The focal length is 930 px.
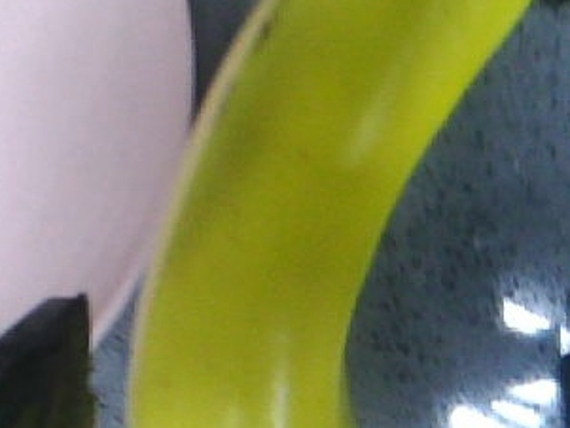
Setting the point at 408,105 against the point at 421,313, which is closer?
the point at 408,105

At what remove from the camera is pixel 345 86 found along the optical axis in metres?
0.14

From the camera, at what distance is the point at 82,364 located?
109mm

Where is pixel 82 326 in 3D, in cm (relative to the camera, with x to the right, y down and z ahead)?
(-2.3, 1.3, 11.0)

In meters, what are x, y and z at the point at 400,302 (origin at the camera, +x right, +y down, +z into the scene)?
(0.029, 0.022, 0.238)

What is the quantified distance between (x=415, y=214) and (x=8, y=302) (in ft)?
0.35

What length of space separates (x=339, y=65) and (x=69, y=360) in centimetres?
5.9

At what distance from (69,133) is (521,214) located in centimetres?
11.9

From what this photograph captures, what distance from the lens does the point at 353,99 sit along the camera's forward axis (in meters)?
0.14

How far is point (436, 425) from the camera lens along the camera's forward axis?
237 mm

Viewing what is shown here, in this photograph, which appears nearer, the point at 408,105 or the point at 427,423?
the point at 408,105

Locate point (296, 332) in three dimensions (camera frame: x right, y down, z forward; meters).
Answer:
(0.002, 0.018, 0.144)

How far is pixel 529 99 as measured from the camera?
0.775ft

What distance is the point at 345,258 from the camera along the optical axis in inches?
5.70

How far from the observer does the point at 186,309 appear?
144mm

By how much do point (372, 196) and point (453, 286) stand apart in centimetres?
10.1

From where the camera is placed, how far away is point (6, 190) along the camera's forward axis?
24.6 cm

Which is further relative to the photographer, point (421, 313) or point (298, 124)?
point (421, 313)

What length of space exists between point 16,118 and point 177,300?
122 millimetres

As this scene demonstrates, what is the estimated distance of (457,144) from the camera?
23.8cm
